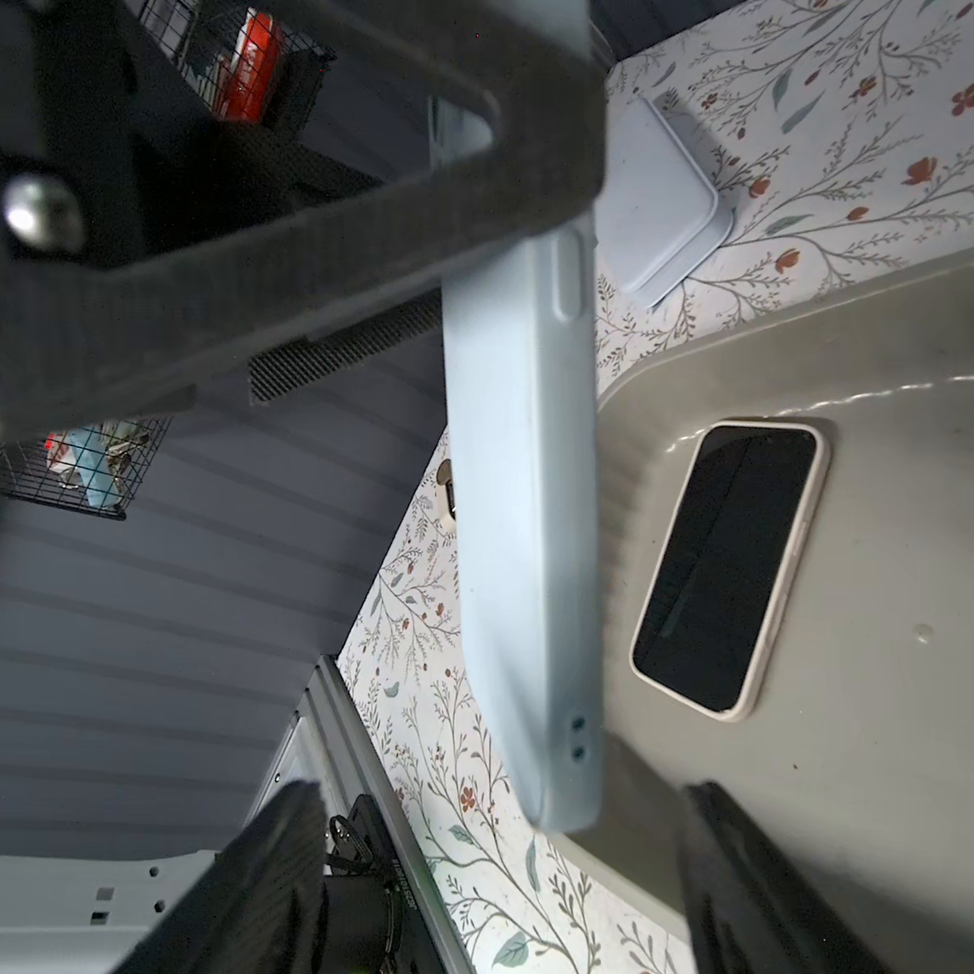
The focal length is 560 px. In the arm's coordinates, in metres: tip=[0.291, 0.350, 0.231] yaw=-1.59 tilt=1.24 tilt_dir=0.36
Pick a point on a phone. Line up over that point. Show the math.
Phone: pixel (744, 509)
Going straight down, the gripper lands at: (521, 812)
Error right in the picture: about -0.027 m (as if seen from straight overhead; perspective puts the point's pixel right of the landing spot)
Error up in the picture: about 0.160 m
Picture right, in the arm's axes = (cos(yaw), sin(yaw)) = (cos(-1.59), sin(-1.59)) = (-0.019, -1.000)
Picture up, in the arm's axes = (-sin(yaw), cos(yaw)) = (1.000, -0.019)
Move = error right * picture right + error up * picture up = -0.027 * (-0.019, -1.000) + 0.160 * (1.000, -0.019) = (0.161, 0.024) m
Goal = tip + move = (0.291, 0.350) + (0.161, 0.024) = (0.452, 0.374) m
Distance to move = sqrt(0.161^2 + 0.024^2) = 0.163 m
Lined up to begin with (within 0.02 m)? 0.163 >= 0.02, so no
